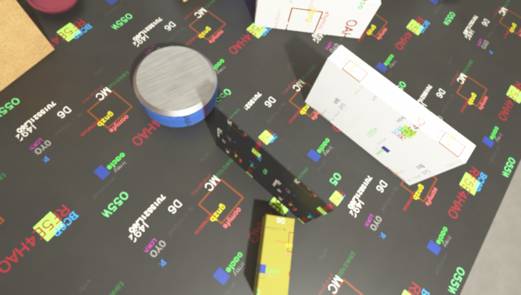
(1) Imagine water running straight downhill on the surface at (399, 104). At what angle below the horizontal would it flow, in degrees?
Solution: ~0°
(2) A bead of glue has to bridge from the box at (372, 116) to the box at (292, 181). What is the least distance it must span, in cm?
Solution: ~9.5 cm
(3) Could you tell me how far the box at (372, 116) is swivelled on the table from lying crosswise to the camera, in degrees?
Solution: ~40°
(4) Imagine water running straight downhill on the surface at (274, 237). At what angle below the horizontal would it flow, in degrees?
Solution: ~0°
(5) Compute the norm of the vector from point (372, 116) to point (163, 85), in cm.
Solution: ~21.1 cm
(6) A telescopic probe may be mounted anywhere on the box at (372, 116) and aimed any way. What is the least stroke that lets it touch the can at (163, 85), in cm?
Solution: ~10.3 cm
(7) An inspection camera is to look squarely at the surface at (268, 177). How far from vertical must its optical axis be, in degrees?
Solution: ~90°
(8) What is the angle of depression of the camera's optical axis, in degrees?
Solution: ~69°
